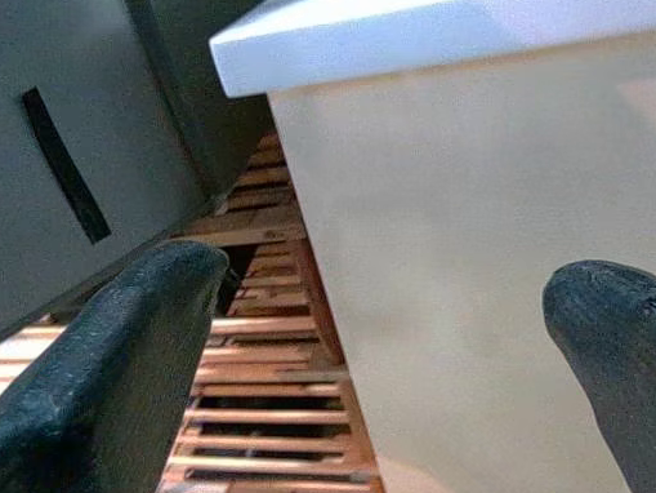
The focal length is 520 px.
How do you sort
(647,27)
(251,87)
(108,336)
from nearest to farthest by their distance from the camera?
(108,336), (647,27), (251,87)

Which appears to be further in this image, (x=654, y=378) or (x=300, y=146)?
(x=300, y=146)

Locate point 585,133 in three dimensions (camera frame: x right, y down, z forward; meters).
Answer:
(0.139, -0.061, 0.274)

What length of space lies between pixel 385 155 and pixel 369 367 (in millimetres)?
218

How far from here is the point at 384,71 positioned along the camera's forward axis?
0.28 metres

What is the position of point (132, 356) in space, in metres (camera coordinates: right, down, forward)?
(-0.025, 0.014, 0.069)

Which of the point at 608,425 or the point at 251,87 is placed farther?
the point at 251,87

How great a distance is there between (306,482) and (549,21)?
0.78m

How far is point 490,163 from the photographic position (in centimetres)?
30.1

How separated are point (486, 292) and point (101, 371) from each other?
0.34 metres

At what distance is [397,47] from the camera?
26.4cm

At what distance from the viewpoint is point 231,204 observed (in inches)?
17.96

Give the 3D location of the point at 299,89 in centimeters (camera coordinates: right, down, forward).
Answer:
(-1.6, -9.1, 30.0)

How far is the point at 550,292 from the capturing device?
99mm

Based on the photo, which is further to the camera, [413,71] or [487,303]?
[487,303]

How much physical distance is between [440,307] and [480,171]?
0.12m

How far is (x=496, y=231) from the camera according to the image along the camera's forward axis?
332 millimetres

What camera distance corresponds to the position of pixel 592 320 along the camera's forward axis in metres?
0.09

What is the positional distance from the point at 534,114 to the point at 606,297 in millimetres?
217

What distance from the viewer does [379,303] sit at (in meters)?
0.41

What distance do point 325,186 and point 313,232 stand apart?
4.3 cm

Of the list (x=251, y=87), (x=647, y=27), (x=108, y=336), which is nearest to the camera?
(x=108, y=336)

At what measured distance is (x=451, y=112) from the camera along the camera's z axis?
0.28 metres
